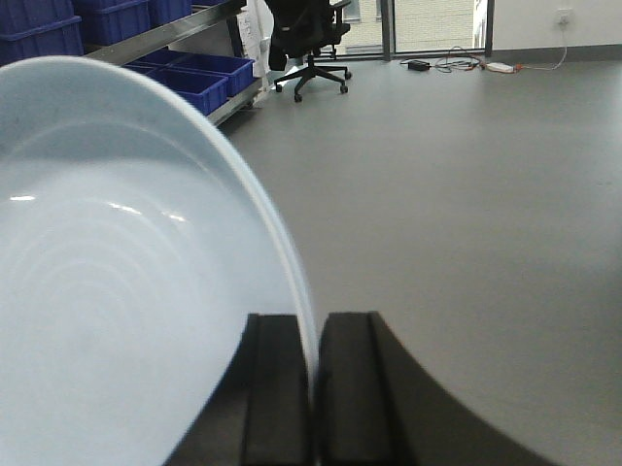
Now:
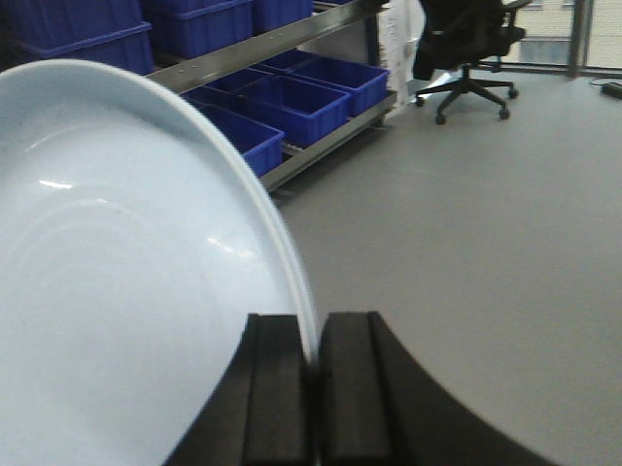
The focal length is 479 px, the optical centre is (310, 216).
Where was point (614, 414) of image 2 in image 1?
[593, 399]
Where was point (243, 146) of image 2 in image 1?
hidden
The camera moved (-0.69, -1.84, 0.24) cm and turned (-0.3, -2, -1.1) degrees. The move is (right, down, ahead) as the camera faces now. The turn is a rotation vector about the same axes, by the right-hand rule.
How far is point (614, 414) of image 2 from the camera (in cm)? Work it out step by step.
In image 1: (593, 399)
Lens distortion: small
Without the rotation = (593, 399) rotated by (0.3, 2, 1.1) degrees = (612, 406)
Shift in y = 406 − 414 = -8 px, too small to triangulate
Depth by eye ≈ 116.3 cm
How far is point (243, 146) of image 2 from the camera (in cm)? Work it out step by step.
In image 1: hidden, so can't triangulate
Depth by eye ≈ 216.6 cm
